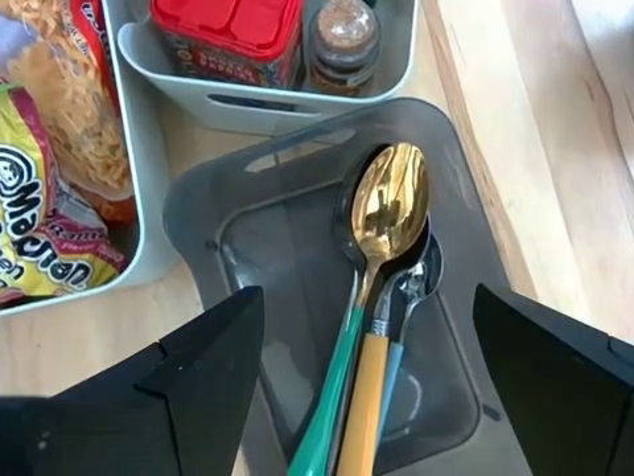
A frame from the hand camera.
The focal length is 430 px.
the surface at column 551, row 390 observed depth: 74 mm.
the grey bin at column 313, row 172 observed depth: 275 mm.
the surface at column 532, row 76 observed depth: 285 mm.
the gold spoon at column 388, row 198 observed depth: 227 mm.
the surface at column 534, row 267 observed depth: 270 mm.
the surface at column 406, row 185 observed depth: 223 mm.
